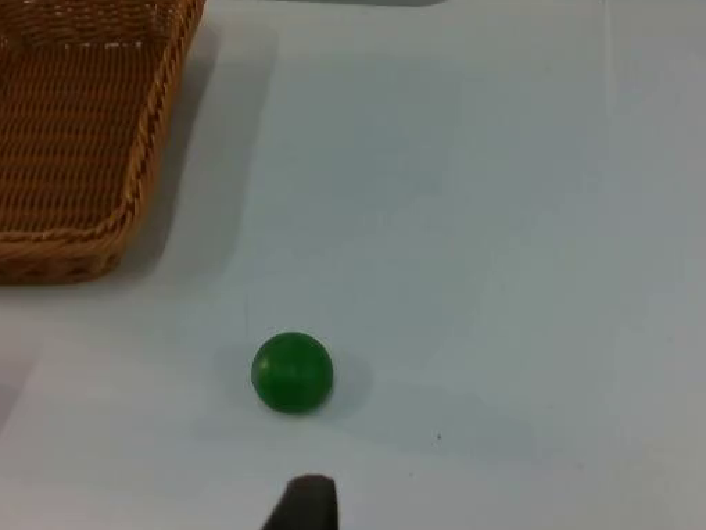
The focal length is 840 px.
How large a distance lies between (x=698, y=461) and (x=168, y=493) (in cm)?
26.8

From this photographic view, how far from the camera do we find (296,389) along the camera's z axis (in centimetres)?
42.9

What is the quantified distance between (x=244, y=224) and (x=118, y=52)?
0.704 ft

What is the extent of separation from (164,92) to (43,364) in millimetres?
191

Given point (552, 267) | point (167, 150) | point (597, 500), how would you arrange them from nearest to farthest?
point (597, 500) < point (552, 267) < point (167, 150)

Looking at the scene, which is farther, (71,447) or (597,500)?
(71,447)

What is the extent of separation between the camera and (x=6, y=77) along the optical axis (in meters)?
0.660

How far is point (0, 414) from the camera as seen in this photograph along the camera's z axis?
0.467 metres

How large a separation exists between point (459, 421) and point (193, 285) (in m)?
0.187

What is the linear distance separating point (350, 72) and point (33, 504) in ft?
1.279

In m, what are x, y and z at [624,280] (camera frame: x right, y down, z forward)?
(0.162, 0.010, 0.503)

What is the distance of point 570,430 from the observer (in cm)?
43.6

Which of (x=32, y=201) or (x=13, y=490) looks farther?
(x=32, y=201)

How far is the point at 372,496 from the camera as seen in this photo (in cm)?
41.9

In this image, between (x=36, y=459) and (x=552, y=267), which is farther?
(x=552, y=267)

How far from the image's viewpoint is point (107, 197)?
1.840 feet

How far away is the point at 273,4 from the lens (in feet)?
2.405

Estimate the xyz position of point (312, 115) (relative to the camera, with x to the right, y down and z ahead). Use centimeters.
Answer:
(-2.9, -10.9, 62.9)

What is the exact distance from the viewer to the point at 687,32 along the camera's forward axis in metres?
0.669

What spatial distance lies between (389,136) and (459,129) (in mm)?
51

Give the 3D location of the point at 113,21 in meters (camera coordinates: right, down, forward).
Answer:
(-0.185, -0.188, 0.675)

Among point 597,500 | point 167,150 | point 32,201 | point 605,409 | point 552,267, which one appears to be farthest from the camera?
point 167,150

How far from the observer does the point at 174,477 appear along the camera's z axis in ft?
1.419
